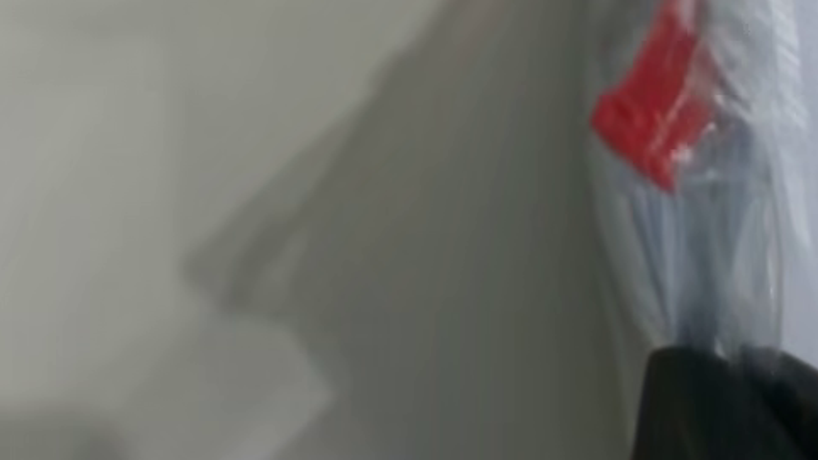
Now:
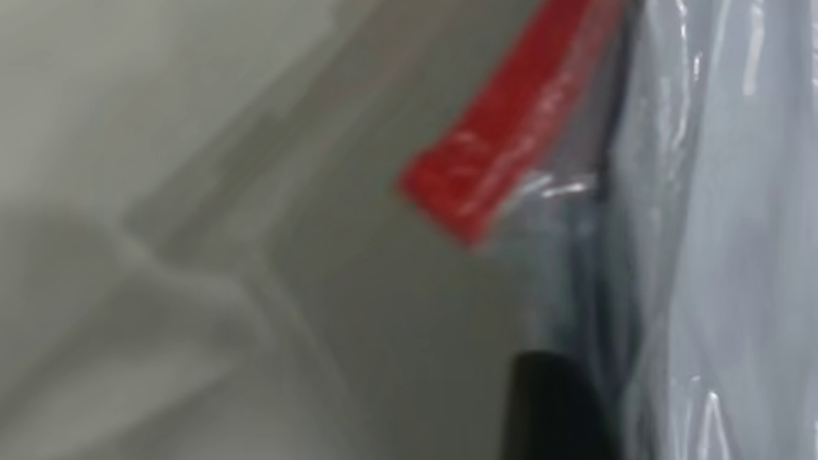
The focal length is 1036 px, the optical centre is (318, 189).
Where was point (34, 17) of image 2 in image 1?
out of view
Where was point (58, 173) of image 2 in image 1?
out of view
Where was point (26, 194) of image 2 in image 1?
out of view
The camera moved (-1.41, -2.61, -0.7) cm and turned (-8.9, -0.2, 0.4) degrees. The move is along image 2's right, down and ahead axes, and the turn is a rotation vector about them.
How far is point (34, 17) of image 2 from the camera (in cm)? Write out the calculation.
Match in image 1: out of view, so can't triangulate
Depth ≈ 13.8 cm
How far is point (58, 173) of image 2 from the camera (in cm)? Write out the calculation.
Match in image 1: out of view, so can't triangulate
Depth ≈ 13.6 cm
